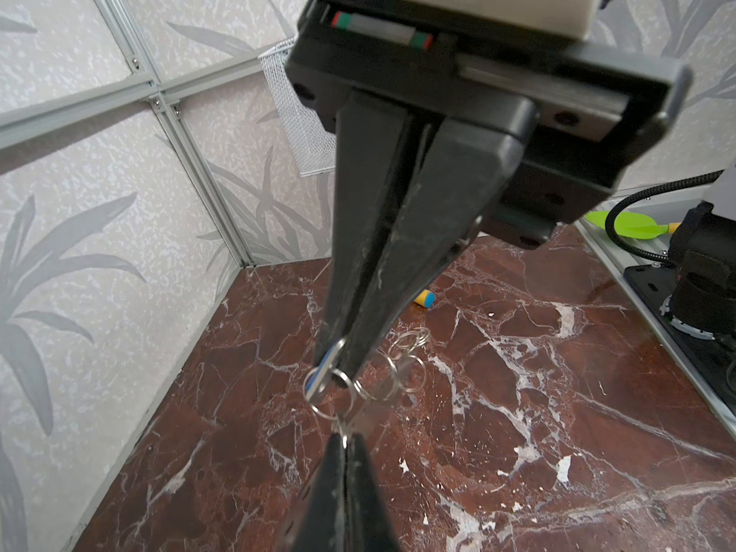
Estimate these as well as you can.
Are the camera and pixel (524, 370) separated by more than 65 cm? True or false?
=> False
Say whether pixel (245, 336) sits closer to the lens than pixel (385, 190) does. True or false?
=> False
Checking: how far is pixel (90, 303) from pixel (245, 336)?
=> The distance is about 23.4 cm.
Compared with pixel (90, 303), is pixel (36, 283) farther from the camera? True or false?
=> False
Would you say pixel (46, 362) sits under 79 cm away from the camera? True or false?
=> True
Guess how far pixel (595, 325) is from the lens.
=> Around 43.3 cm.
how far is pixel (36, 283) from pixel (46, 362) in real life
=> That's roughly 9.7 cm.
